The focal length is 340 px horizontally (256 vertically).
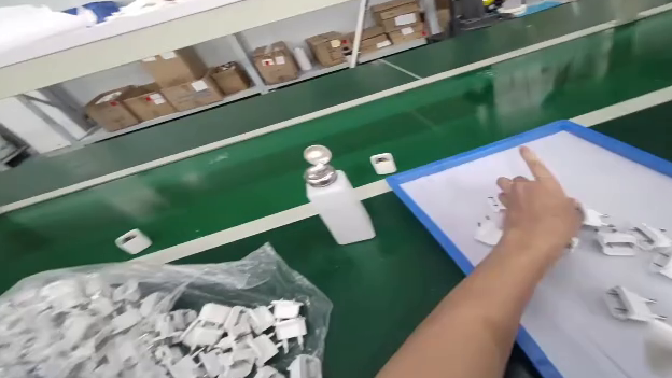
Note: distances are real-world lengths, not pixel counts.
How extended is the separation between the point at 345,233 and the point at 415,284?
12.4cm

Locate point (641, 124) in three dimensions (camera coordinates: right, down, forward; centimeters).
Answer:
(74.2, -20.6, 78.5)

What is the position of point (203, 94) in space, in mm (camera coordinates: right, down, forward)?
(-1214, -1126, 2909)

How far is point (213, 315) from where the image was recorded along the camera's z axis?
18.98 inches

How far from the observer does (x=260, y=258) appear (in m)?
0.419

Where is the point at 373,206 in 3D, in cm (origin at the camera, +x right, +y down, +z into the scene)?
(6.0, 3.4, 56.7)

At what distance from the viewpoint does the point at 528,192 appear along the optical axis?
0.393m

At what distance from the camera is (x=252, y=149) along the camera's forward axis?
2.959 feet

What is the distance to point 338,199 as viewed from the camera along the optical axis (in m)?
0.468

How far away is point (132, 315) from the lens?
49.5cm

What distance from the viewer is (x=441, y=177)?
0.563m

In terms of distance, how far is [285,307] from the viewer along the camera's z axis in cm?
47.2

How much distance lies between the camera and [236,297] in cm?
50.6
